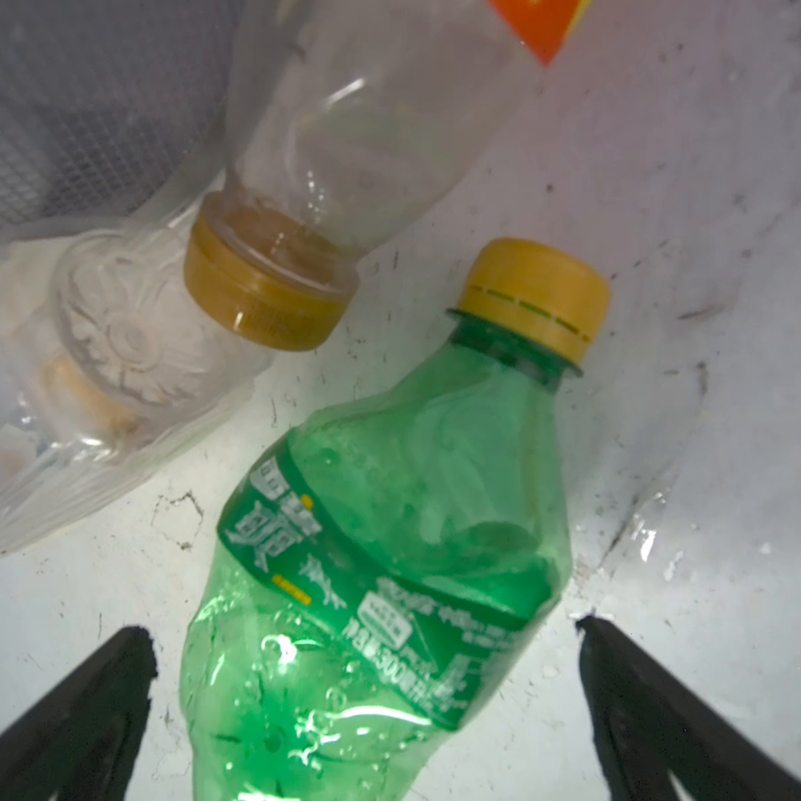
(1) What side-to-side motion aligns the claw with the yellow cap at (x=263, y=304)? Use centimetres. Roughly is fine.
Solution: 2 left
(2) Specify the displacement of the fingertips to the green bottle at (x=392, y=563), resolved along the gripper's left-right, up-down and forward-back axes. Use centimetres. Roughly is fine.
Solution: 1 right, 2 up, 0 forward
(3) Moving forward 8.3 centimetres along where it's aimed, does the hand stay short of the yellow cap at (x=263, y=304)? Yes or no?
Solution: no
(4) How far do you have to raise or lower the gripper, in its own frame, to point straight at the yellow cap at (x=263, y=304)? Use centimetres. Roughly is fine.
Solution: 6 up
